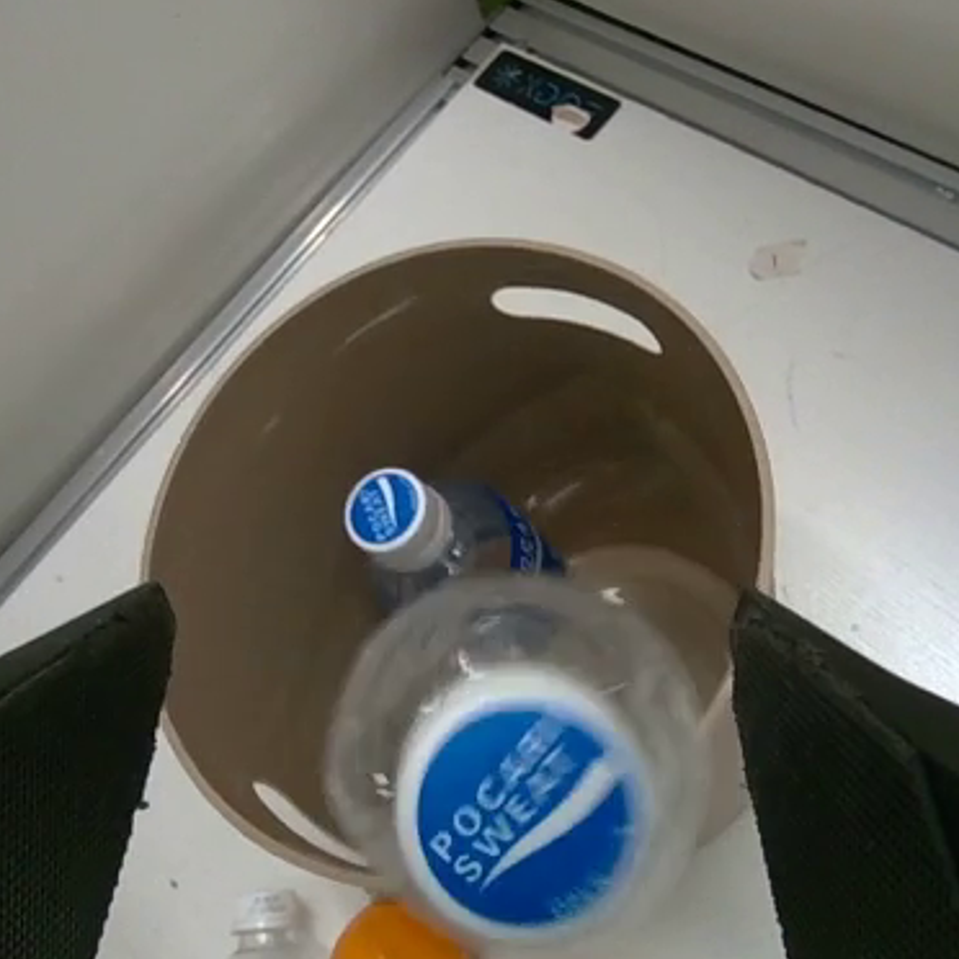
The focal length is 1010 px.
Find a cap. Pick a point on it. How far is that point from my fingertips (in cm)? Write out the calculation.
Where the fingertips would meet: pixel (447, 612), depth ~ 14.9 cm
Cap: pixel (395, 511), depth ~ 32.6 cm
Ahead = object depth - fingertip depth = 32.6 - 14.9 = 17.7 cm
Right of the fingertips ~ -2.4 cm
Down from the fingertips ~ -1.3 cm
Straight-line distance = sqrt(ahead**2 + right**2 + down**2) = sqrt(17.7**2 + (-2.4)**2 + (-1.3)**2) = 17.9 cm
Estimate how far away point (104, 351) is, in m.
0.69
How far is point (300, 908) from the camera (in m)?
0.51
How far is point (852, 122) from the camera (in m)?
0.59
